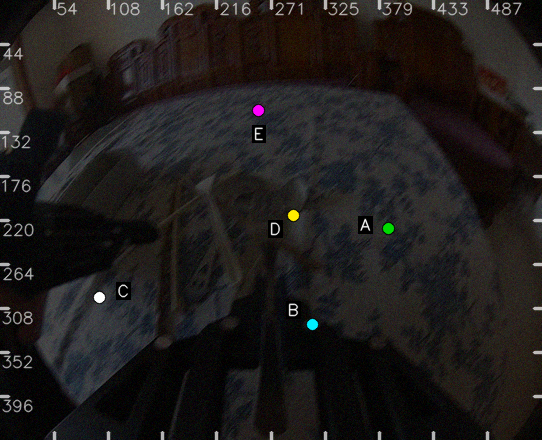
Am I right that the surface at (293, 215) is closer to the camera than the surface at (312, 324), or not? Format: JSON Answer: {"value": false}
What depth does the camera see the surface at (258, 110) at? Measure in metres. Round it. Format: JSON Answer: {"value_m": 0.42}
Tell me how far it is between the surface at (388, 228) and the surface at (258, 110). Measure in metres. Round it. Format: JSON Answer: {"value_m": 0.37}
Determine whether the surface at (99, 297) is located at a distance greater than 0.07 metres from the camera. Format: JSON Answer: {"value": true}
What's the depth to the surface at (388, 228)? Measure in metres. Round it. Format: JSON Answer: {"value_m": 0.19}
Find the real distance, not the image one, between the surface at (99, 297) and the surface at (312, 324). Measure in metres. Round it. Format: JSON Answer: {"value_m": 0.23}
